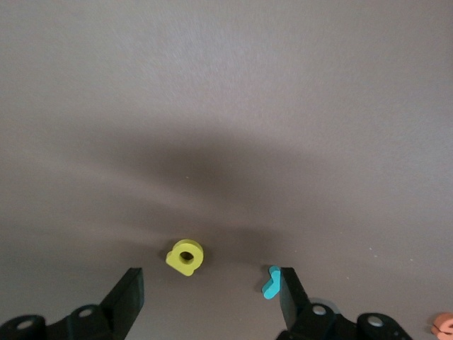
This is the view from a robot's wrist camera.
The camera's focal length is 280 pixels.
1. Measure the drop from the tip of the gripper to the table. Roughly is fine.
about 50 mm
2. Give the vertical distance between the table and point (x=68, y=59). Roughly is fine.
about 0 mm
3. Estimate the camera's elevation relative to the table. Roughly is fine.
about 196 mm
